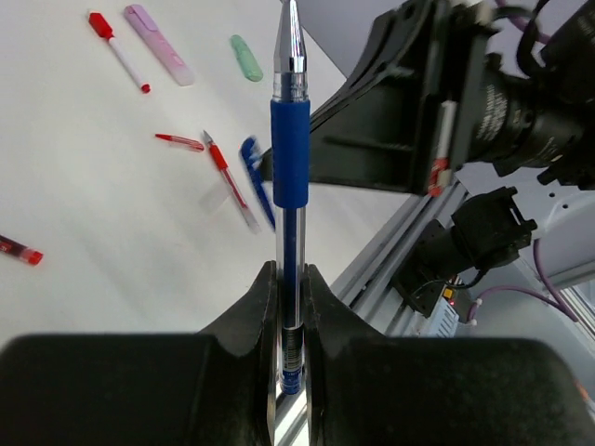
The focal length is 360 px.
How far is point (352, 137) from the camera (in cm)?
18.7
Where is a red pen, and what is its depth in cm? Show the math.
Location: (219, 162)
Opposite edges: (203, 131), (257, 231)
Size in the image = √((257 − 203)² + (231 − 131)²) = 114 px
True size ≈ 13.2 cm
Distance = focal length × true size ÷ size in the image = 360 × 13.2 ÷ 114 = 41.7 cm
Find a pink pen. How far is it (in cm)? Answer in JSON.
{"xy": [145, 28], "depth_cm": 43.0}
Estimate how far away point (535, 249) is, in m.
0.439
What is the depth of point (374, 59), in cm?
20.5
